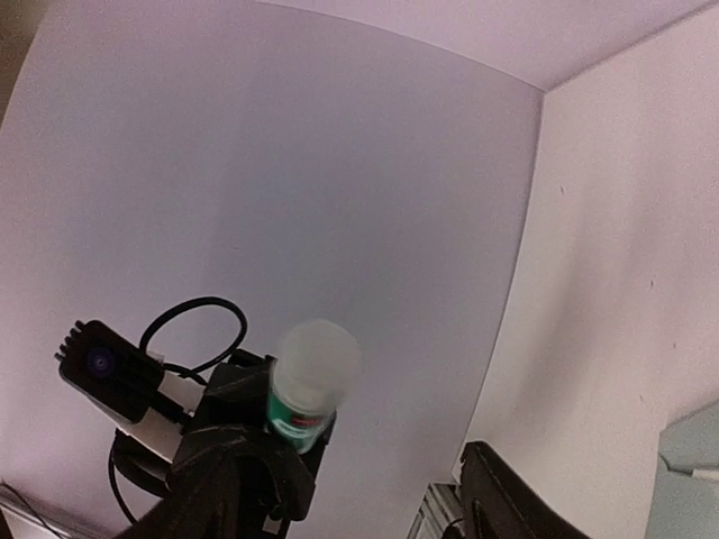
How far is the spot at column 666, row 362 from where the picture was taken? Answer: About 0.274 meters from the camera.
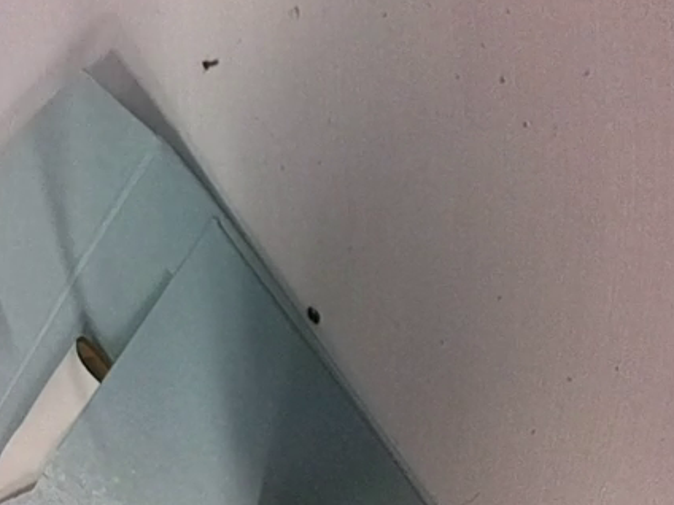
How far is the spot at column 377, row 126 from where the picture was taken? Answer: About 0.066 meters from the camera.
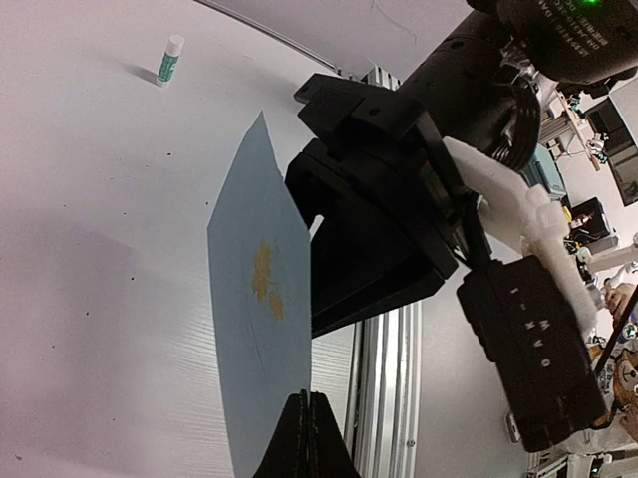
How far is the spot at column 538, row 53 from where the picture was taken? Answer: About 0.087 meters from the camera.
